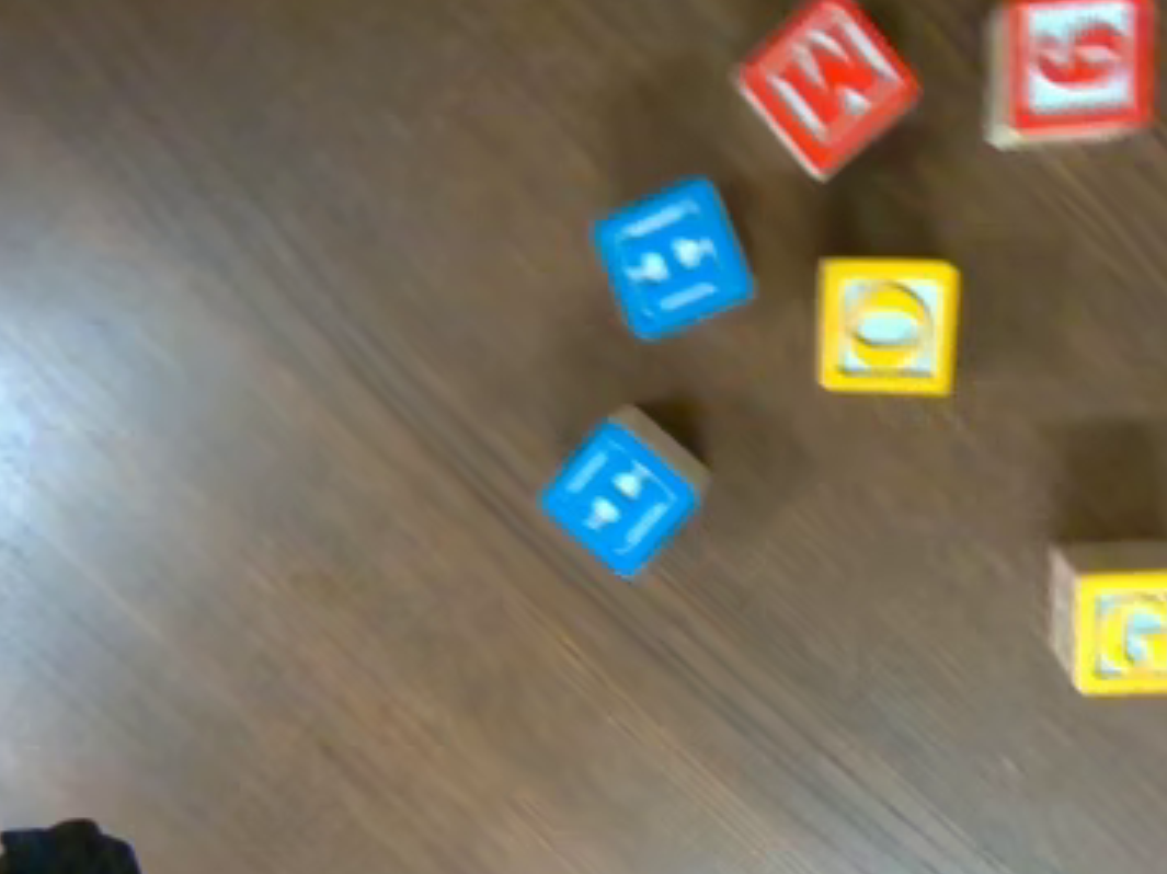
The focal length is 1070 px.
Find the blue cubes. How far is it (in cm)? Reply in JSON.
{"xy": [675, 254], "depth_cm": 25.4}
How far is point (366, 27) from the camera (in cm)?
28.3
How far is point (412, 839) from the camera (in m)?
0.336
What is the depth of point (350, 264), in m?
0.298
